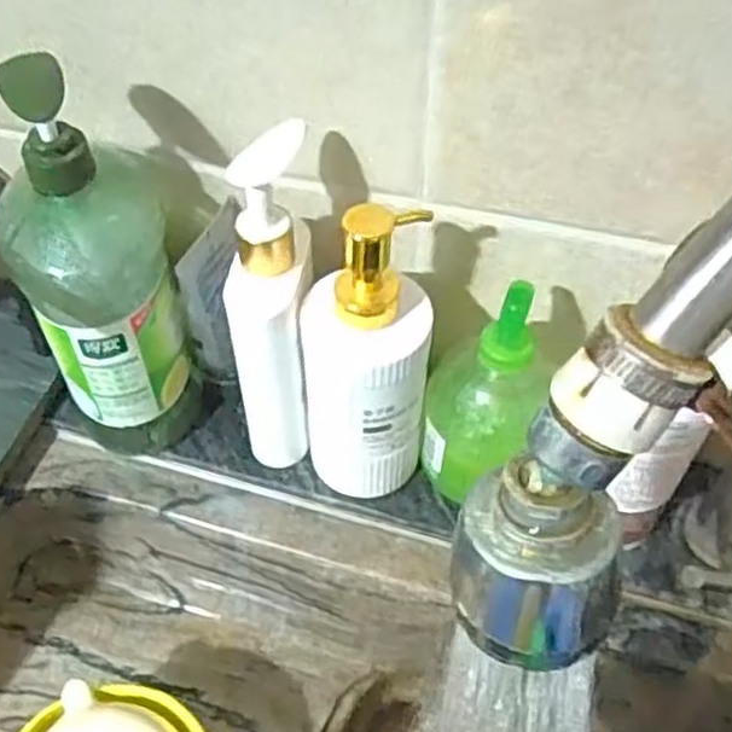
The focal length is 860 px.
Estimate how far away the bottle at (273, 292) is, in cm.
51.5
